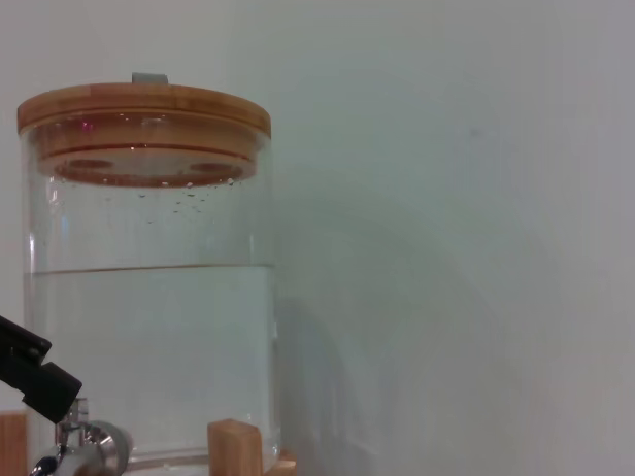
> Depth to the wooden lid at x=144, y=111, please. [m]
0.333 meters
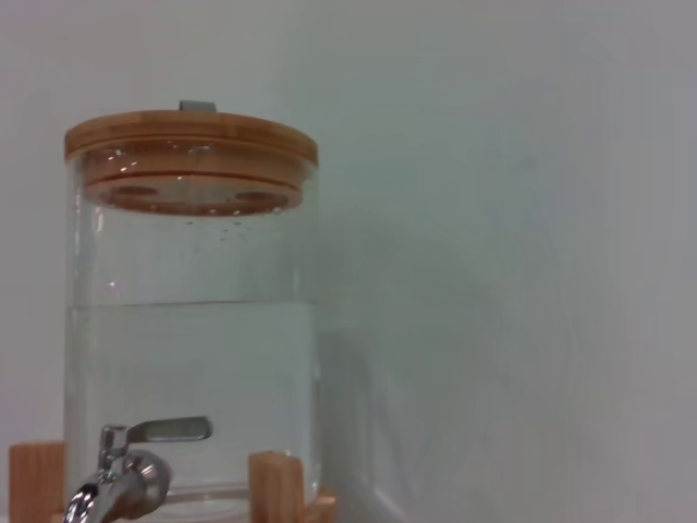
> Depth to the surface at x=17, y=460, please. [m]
0.391 meters
